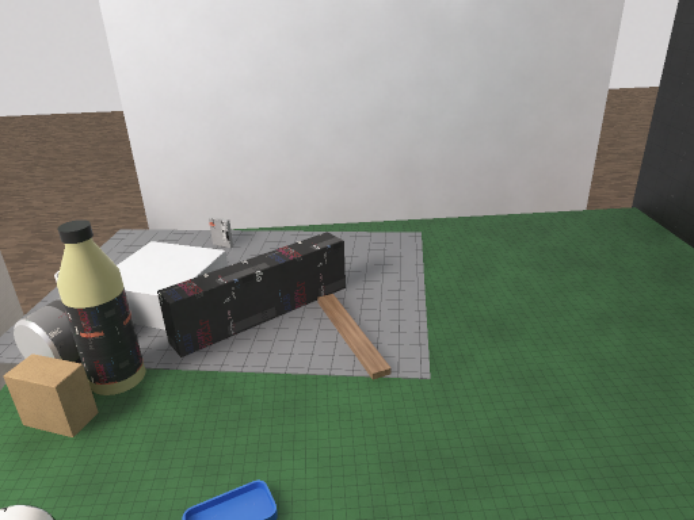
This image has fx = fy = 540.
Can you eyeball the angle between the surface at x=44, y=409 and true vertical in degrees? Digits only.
0

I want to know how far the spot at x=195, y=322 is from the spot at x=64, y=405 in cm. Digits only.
16.9

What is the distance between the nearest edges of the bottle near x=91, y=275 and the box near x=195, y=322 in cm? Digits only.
4.1

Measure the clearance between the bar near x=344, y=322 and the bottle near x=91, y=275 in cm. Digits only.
23.6

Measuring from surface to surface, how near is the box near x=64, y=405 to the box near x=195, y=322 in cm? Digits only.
11.1

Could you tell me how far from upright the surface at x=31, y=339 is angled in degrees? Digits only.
0

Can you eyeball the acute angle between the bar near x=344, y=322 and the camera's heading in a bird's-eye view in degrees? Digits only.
22

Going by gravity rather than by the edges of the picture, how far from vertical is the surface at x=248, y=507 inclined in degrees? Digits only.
90

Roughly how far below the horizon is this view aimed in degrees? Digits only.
28

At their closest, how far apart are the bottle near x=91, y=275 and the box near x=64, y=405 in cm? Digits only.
2.4

